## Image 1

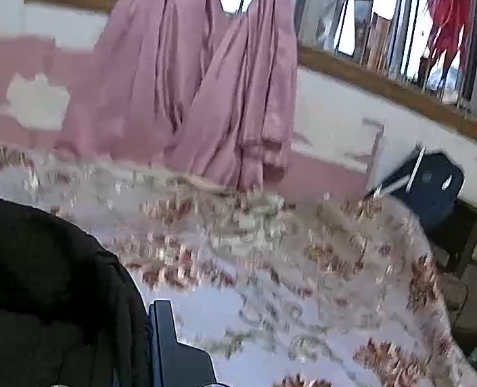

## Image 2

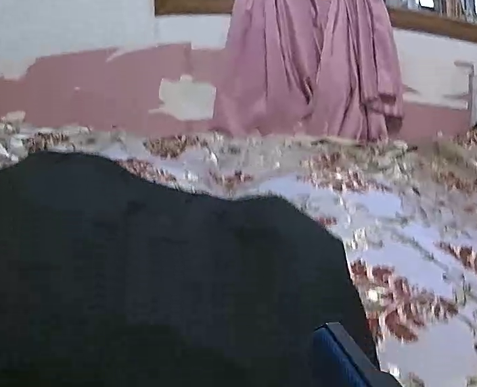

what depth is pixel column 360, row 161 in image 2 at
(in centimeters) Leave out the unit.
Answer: 118.0
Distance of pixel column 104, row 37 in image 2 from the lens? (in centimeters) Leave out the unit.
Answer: 144.9
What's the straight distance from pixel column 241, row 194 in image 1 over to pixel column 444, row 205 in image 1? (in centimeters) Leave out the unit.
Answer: 61.2
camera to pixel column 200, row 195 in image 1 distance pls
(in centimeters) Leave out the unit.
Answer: 107.3
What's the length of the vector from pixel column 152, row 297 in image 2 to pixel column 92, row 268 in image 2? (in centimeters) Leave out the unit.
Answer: 5.4
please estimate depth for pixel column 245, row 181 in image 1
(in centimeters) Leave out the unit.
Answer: 125.7
